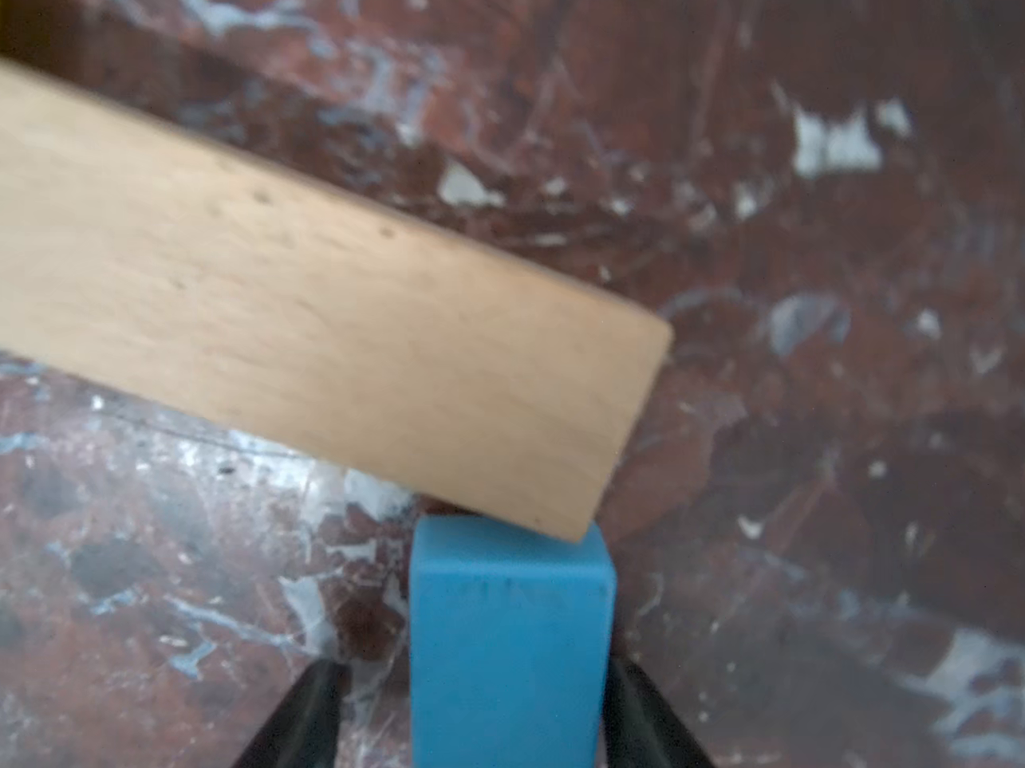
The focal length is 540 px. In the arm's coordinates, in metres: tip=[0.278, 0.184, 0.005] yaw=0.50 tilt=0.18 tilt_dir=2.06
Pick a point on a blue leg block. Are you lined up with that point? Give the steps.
Blue leg block: pixel (510, 641)
Where the gripper would land: (471, 681)
Error right in the picture ≈ 0.006 m
Error up in the picture ≈ 0.019 m
Picture right, in the arm's axes = (cos(yaw), sin(yaw)) = (cos(0.50), sin(0.50)) = (0.878, 0.479)
Picture up, in the arm's axes = (-sin(yaw), cos(yaw)) = (-0.479, 0.878)
Move = error right × picture right + error up × picture up = 0.006 × (0.878, 0.479) + 0.019 × (-0.479, 0.878) = (-0.004, 0.020) m
Target = tip + move = (0.278, 0.184) + (-0.004, 0.020) = (0.274, 0.204) m
Distance to move = √((-0.004)² + 0.020²) = 0.02040 m
Lined up (within 0.02 m)? 0.02040 ≥ 0.02, so no
